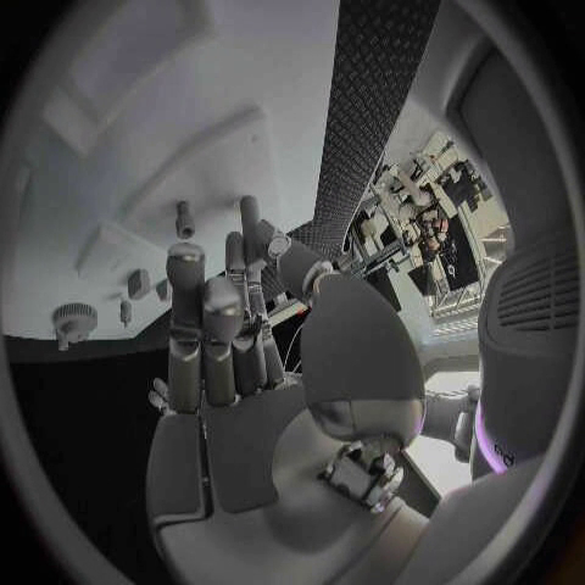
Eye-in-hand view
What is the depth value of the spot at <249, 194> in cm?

12.9 cm

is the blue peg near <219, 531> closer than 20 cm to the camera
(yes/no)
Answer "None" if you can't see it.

None

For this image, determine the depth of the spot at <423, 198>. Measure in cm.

162.0 cm

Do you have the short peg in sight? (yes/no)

Yes

